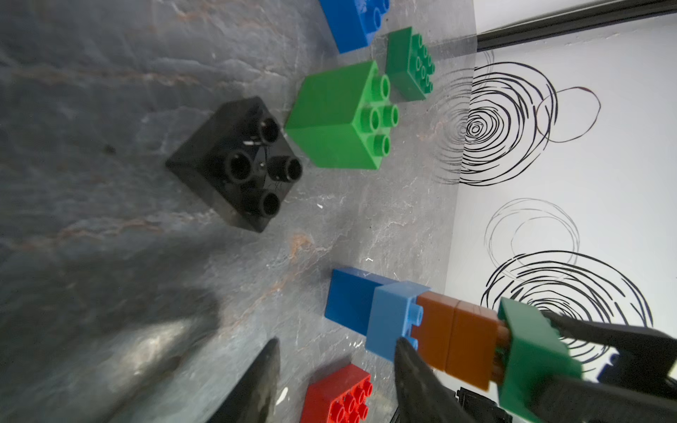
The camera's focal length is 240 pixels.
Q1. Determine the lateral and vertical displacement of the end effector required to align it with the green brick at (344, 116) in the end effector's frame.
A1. 0.3 centimeters right, 7.8 centimeters up

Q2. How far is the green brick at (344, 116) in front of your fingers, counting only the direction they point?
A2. 4.1 centimeters

